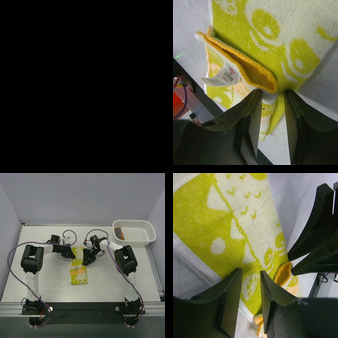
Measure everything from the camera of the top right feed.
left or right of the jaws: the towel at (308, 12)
right

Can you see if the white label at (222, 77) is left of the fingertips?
yep

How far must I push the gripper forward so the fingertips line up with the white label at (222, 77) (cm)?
about 2.7 centimetres

